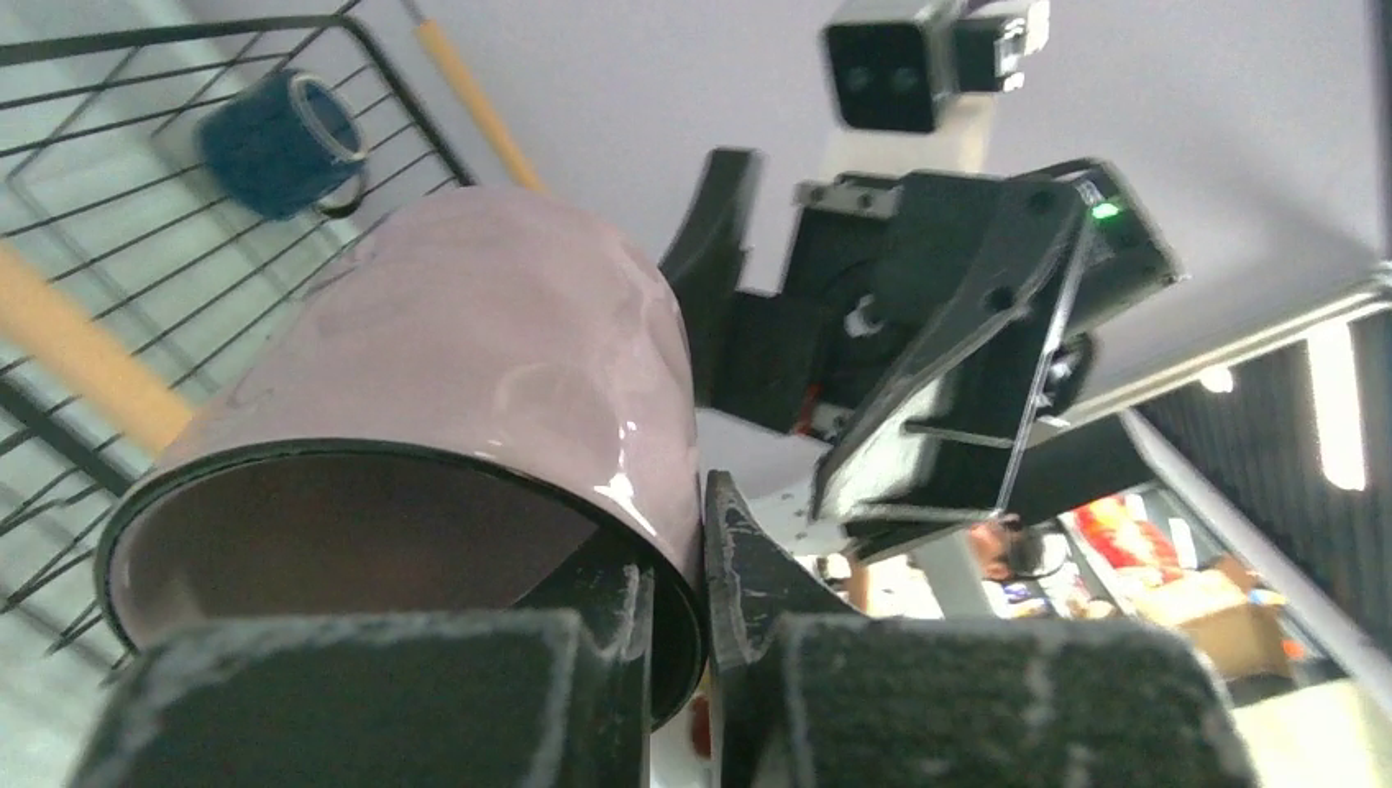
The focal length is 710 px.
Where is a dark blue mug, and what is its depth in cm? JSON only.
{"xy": [283, 146], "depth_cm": 50.8}
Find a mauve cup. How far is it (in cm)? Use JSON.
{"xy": [452, 427], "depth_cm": 8.7}
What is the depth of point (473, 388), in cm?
9.3
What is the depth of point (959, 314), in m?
0.19
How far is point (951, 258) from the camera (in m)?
0.23
